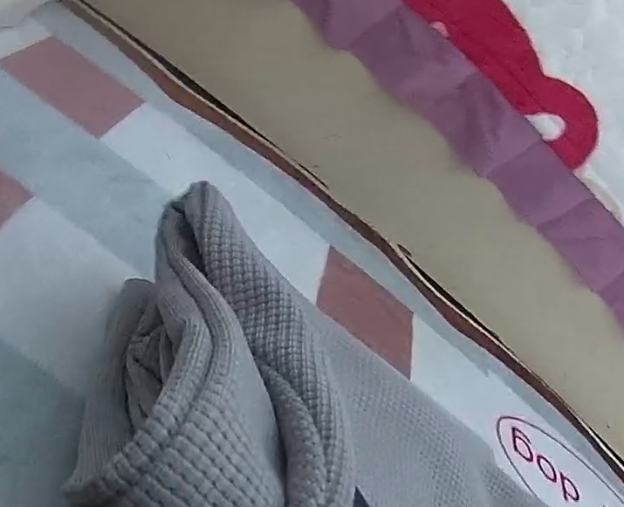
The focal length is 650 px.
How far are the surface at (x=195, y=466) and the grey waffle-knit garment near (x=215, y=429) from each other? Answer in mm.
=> 7 mm
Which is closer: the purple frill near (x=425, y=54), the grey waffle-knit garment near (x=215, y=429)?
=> the grey waffle-knit garment
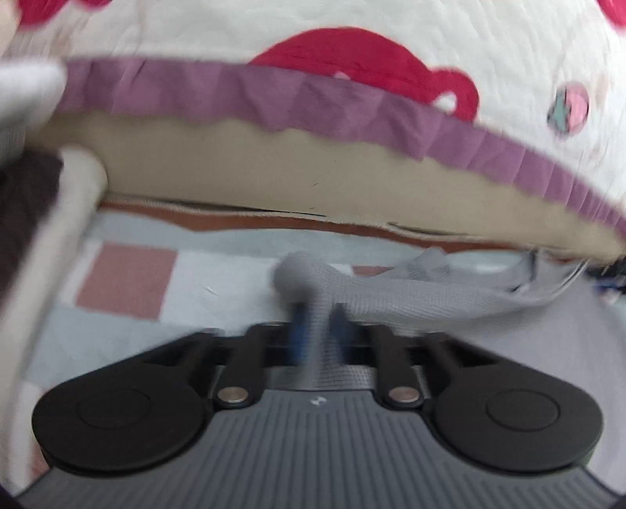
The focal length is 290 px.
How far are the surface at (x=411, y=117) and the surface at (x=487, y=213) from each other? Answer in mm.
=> 157 mm
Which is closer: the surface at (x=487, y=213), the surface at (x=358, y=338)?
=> the surface at (x=358, y=338)
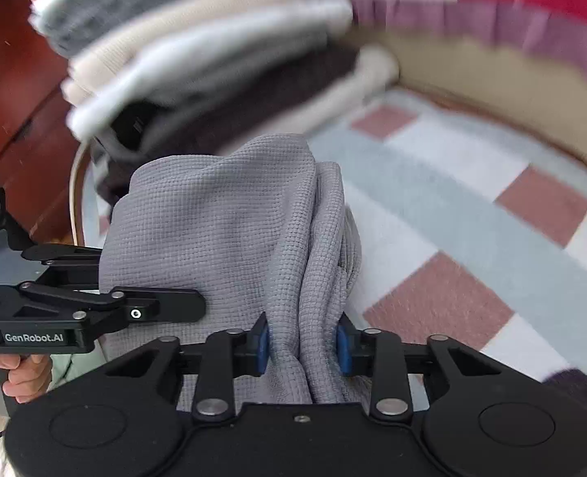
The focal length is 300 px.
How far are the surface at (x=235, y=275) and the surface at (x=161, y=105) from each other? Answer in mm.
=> 216 mm
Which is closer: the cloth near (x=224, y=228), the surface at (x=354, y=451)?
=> the surface at (x=354, y=451)
